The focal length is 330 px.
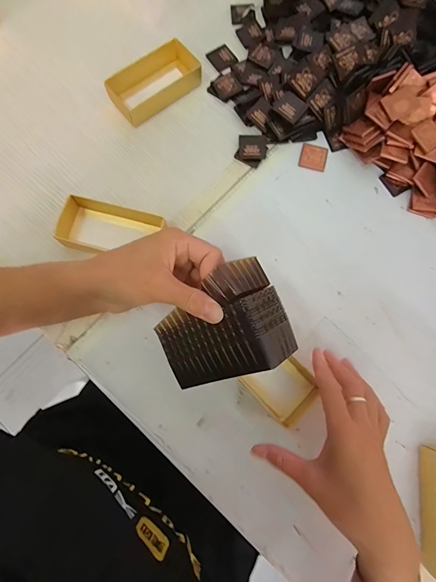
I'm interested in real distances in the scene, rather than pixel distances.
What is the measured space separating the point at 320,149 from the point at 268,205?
4.20 inches

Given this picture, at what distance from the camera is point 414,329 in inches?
15.10

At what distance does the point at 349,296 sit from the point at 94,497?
332 millimetres

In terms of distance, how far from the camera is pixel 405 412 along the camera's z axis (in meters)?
0.363

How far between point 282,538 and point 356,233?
13.78 inches

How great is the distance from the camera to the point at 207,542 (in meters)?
0.421

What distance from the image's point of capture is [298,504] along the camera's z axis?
0.333 metres

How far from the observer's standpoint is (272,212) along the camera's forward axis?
1.350 ft

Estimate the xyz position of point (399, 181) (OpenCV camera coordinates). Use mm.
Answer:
(232, -139, 417)

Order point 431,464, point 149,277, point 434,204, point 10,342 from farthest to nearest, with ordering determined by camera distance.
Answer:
point 10,342 > point 434,204 > point 431,464 > point 149,277

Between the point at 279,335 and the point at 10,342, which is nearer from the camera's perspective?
the point at 279,335

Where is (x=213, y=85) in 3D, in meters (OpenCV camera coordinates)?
(-0.006, -0.278, 0.442)

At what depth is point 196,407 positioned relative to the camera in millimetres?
358

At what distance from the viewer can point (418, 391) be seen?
368 millimetres

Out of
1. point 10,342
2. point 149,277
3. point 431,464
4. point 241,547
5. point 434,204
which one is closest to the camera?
point 149,277

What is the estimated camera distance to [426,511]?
0.323 meters

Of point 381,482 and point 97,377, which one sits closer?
point 381,482

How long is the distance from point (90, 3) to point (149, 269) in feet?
1.499

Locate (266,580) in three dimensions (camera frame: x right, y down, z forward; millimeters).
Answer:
(150, 895, 1009)

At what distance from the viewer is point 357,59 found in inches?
16.25

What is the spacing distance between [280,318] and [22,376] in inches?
44.58

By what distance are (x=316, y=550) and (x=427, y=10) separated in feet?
2.190

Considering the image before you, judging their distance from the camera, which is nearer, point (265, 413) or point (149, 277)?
point (149, 277)
